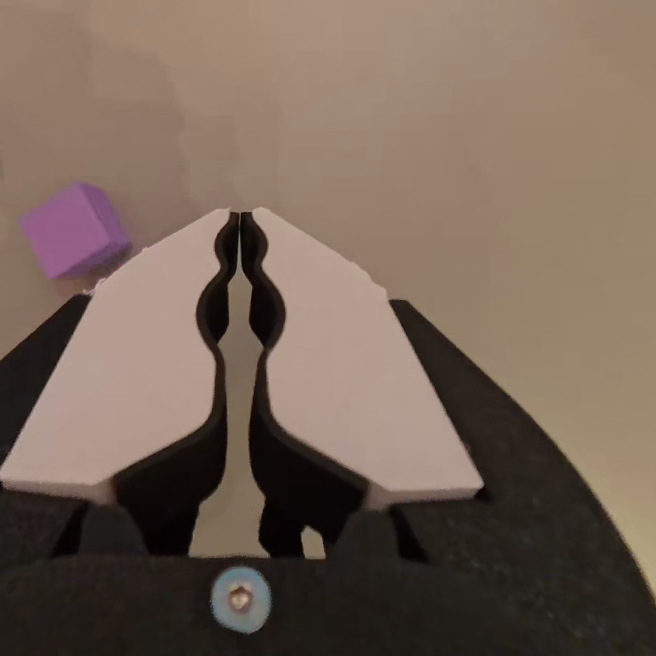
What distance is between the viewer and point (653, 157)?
0.19 meters

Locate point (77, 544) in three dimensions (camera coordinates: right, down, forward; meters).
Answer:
(-0.030, 0.025, 0.059)

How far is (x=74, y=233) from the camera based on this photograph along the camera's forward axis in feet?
0.51

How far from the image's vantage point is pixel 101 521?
0.06 metres

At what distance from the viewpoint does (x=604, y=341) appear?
0.20 m

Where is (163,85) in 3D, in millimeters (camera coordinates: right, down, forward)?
(-65, -95, 173)

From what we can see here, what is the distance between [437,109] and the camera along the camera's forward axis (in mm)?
182

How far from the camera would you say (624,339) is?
0.660ft

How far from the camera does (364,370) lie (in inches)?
3.30

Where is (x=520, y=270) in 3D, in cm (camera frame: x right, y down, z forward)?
(6.6, -2.4, 19.5)

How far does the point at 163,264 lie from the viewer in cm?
9.7

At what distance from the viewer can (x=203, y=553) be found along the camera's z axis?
0.672 feet
